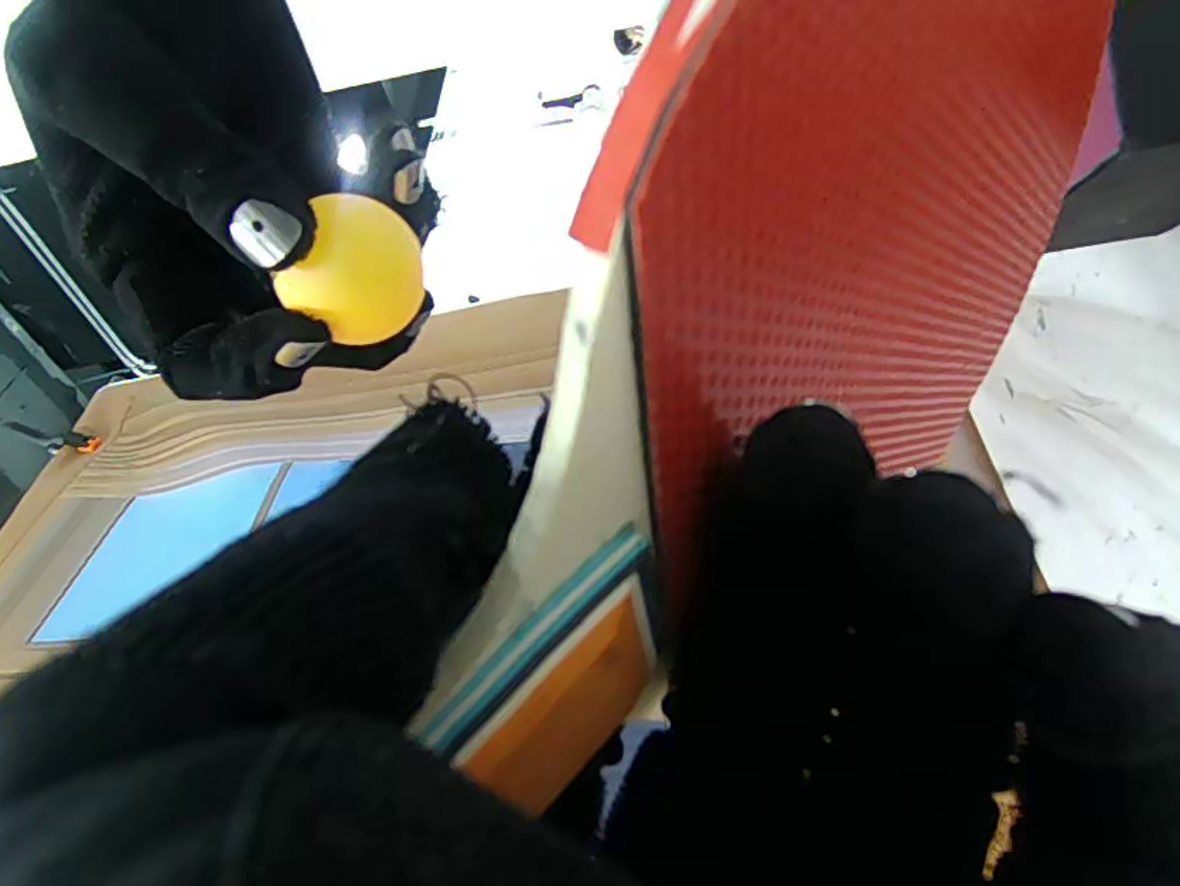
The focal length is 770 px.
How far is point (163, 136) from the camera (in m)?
0.181
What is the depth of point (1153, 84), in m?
0.194
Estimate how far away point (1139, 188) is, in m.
0.238
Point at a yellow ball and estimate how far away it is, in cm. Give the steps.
Location: (350, 285)
Endpoints: (329, 328), (388, 207)
Size in pixels = sqrt((388 - 329)**2 + (328 - 207)**2) = 135 px
Actual size ~ 3.6 cm
Depth = focal length * actual size / size in pixels = 770 * 3.6 / 135 = 20.5 cm
